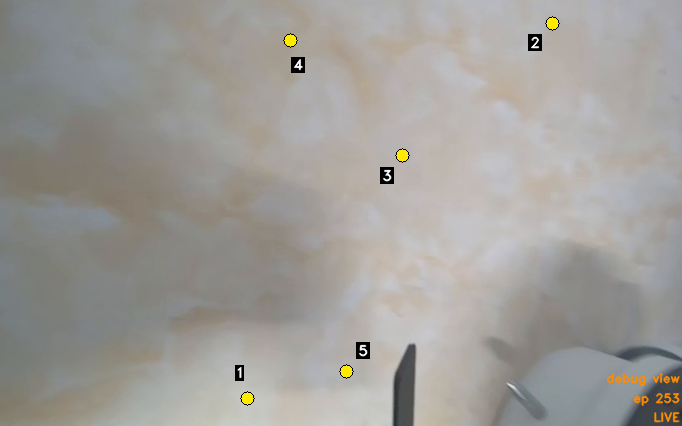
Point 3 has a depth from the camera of 13.9 centimeters.
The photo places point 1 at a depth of 11.8 centimeters.
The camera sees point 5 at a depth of 13.4 centimeters.
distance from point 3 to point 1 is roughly 8.6 centimeters
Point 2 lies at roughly 17.0 centimeters from the camera.
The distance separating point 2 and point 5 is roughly 15.4 centimeters.
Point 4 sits 11.8 centimeters from the camera.
